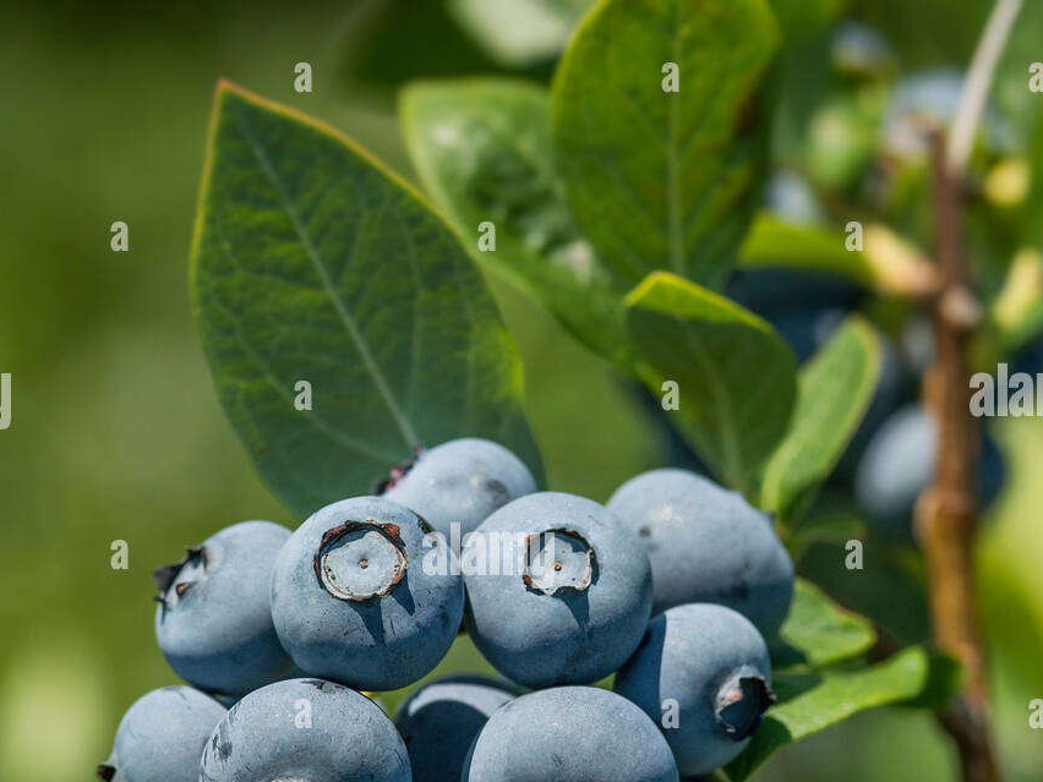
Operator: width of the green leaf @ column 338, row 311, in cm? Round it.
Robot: about 2 cm
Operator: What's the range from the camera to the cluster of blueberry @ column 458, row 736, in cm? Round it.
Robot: about 17 cm
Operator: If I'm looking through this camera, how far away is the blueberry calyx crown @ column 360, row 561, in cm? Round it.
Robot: about 16 cm
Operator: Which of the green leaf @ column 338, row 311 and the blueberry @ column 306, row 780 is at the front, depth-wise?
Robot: the blueberry
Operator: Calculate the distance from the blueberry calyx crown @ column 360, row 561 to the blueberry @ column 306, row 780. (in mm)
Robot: about 16 mm
